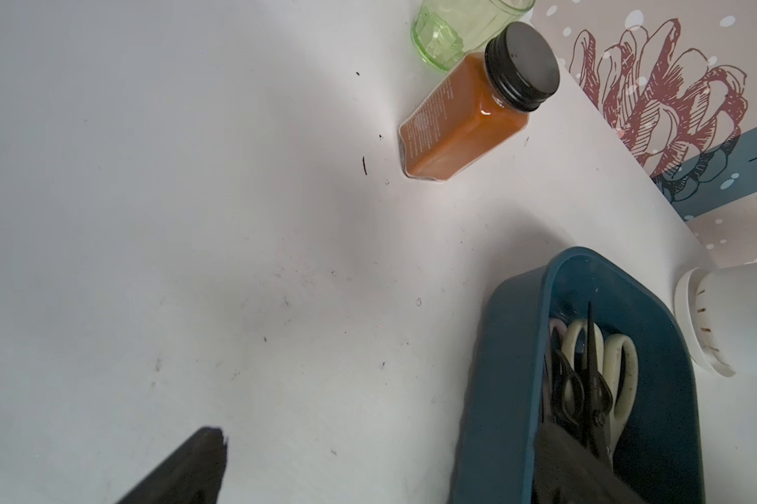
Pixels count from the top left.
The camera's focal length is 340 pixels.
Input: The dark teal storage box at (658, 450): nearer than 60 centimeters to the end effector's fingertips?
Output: Yes.
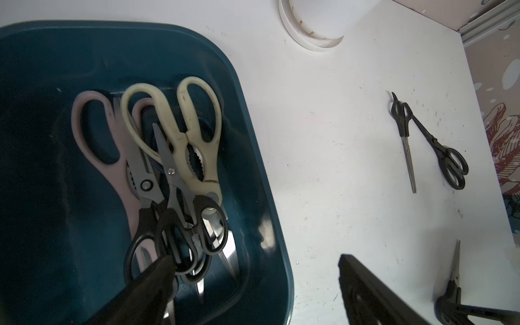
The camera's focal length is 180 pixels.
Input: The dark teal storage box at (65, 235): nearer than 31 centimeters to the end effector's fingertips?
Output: Yes.
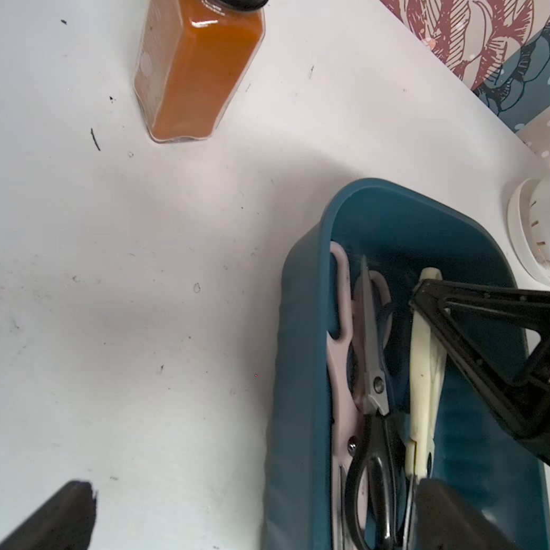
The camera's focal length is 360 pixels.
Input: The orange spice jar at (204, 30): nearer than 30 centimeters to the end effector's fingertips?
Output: Yes.
